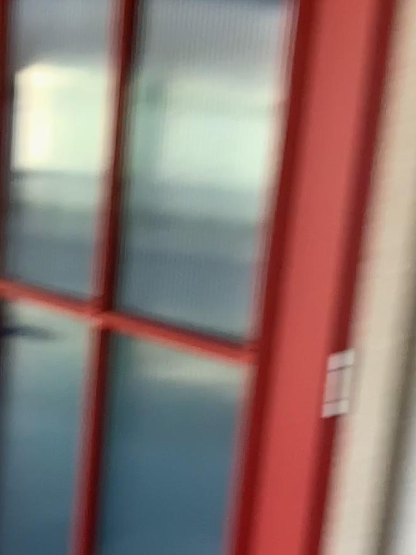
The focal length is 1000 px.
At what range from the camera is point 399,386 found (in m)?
1.23

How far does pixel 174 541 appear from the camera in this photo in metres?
1.69

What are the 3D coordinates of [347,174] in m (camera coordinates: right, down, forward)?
(0.19, -0.14, 1.39)

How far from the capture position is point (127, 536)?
179 cm

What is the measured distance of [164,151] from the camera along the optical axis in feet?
5.65

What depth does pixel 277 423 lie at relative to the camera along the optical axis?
147 centimetres

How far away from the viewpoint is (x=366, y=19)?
138 centimetres

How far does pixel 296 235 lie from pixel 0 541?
130cm

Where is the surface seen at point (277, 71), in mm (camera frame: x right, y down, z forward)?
(99, -294, 1493)

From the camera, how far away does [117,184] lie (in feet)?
5.70

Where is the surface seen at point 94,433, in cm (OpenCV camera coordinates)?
(-21, 28, 180)

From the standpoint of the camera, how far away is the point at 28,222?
228 cm

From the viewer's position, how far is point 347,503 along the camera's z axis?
4.16 feet
